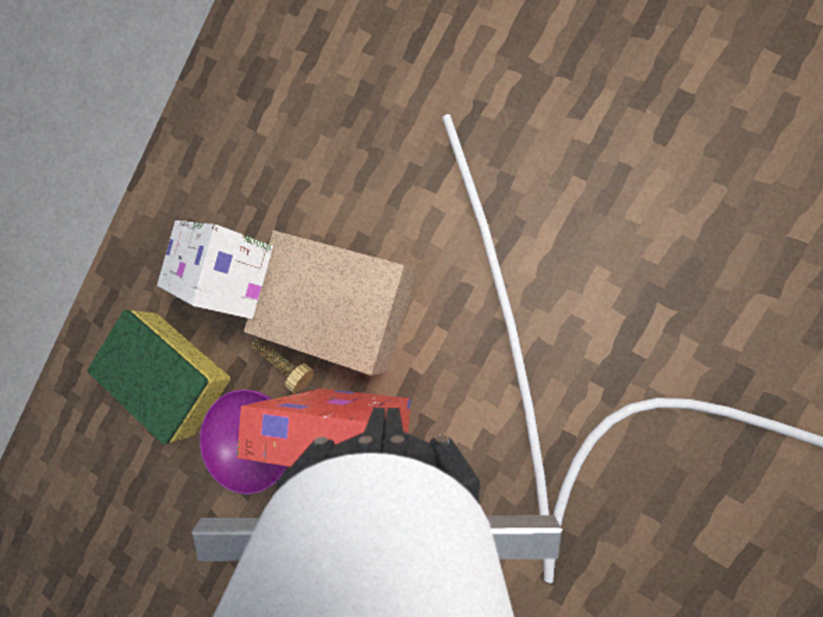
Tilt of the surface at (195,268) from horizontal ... 30°
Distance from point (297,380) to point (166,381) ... 4 in
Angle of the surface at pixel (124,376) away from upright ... 90°
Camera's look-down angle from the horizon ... 77°
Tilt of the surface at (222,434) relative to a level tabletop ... 39°
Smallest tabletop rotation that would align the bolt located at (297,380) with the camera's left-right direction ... 36°
